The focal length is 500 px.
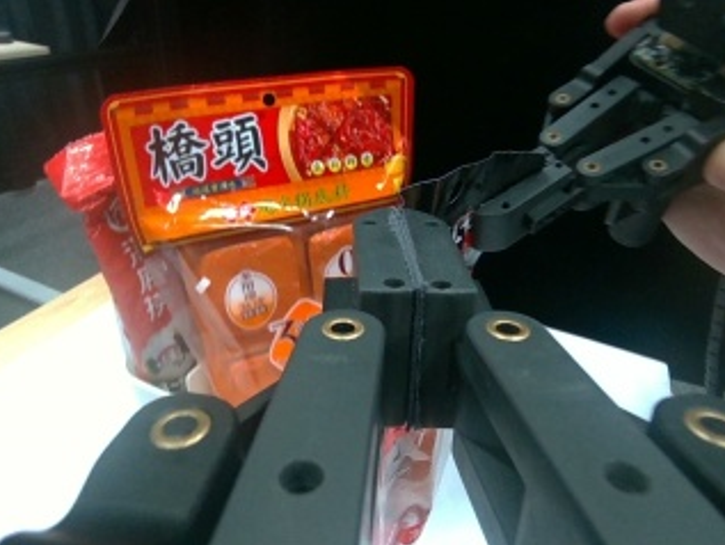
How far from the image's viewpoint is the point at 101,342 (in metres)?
0.44

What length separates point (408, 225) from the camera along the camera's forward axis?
0.383 ft

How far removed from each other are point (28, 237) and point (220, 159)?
192.0 centimetres

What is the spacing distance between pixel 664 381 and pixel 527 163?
35.2cm

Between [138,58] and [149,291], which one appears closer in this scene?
[149,291]

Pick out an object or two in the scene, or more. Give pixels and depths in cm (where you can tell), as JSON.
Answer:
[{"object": "large bag", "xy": [257, 147], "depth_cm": 29.6}, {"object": "sachet", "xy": [405, 468]}]

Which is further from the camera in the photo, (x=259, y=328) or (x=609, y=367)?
(x=609, y=367)

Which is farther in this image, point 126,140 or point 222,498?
point 126,140

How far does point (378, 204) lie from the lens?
33.7 cm

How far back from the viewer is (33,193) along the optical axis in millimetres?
2144

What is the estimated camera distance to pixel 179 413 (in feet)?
0.20

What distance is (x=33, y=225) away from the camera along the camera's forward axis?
190.3 centimetres

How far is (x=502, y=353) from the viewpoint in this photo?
0.235ft

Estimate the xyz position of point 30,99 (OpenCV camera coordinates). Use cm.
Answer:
(-136.5, -71.2, 201.8)

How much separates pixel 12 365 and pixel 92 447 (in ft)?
0.42

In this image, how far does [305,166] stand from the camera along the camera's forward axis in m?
0.31

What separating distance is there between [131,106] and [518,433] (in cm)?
26.2

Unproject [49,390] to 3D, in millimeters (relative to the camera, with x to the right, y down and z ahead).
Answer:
(-246, 93, 386)
